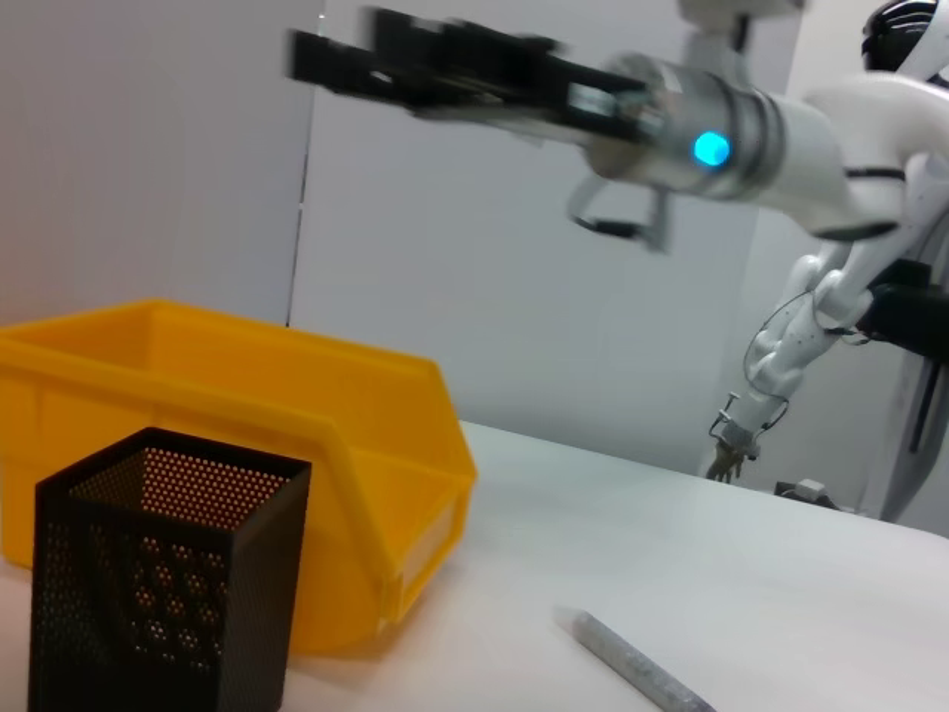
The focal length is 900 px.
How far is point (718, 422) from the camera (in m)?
2.037
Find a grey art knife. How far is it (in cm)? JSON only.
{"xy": [638, 669], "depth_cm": 44.0}
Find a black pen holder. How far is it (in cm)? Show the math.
Location: (165, 595)
Edges: (33, 567), (297, 576)
Size in pixels = √((297 - 33)² + (576 - 567)²) = 264 px
True size ≈ 9.6 cm
Depth = focal length × true size / size in pixels = 900 × 9.6 / 264 = 32.7 cm
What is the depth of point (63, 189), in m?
0.523
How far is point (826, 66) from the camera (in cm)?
227.1
